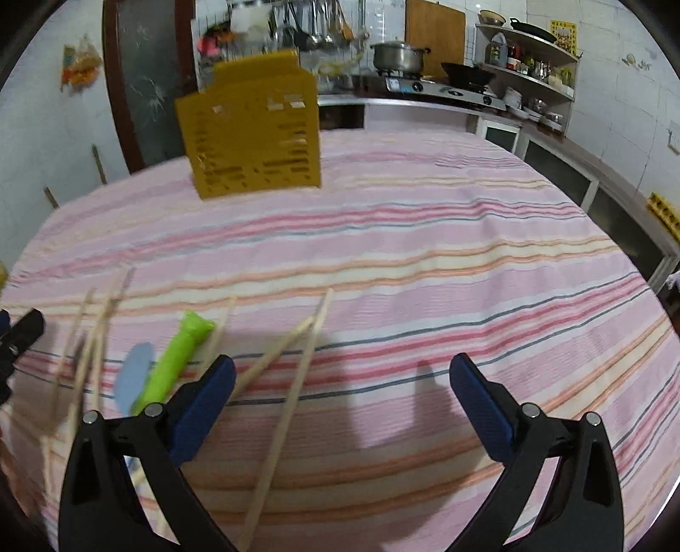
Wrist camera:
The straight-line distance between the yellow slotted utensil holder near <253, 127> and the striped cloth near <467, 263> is 0.241 meters.
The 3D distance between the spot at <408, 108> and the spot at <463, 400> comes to 1.171 meters.
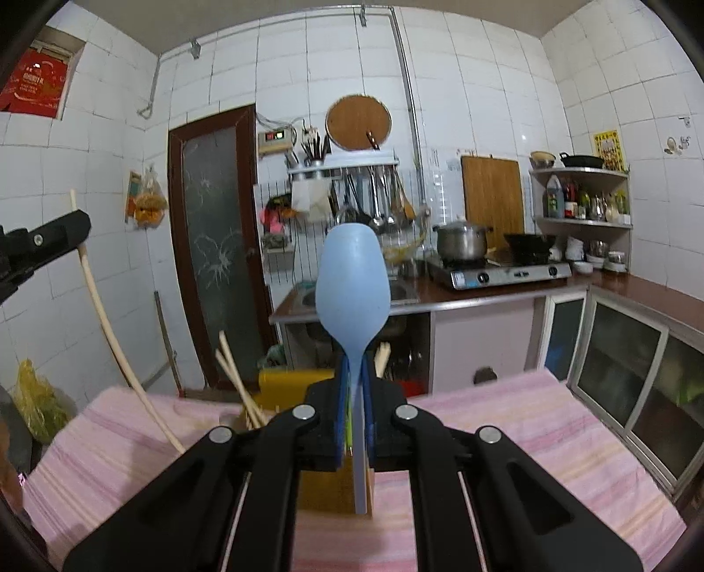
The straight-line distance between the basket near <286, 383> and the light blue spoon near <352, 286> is 0.217 meters.
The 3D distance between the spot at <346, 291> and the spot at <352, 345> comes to 0.024 meters.
